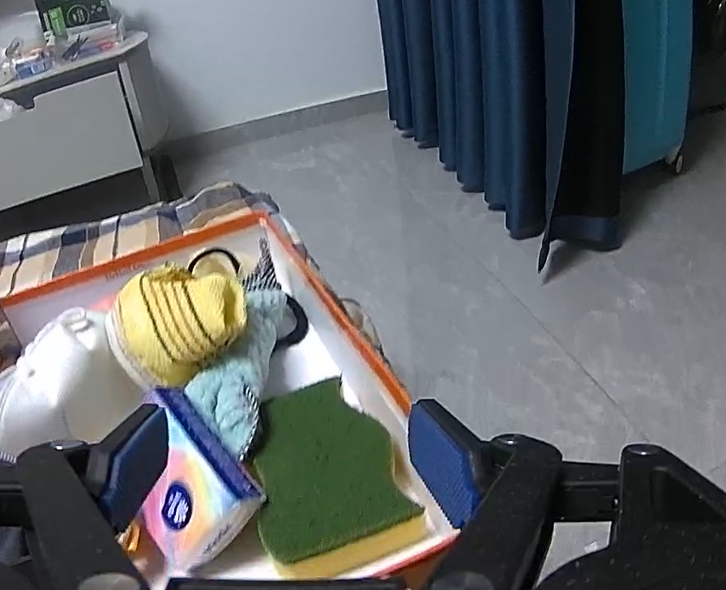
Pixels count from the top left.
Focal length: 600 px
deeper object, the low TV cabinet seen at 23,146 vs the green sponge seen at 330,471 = the low TV cabinet
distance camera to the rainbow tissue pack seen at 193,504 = 24.0 centimeters
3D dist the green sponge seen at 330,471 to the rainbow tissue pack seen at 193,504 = 6.3 centimeters
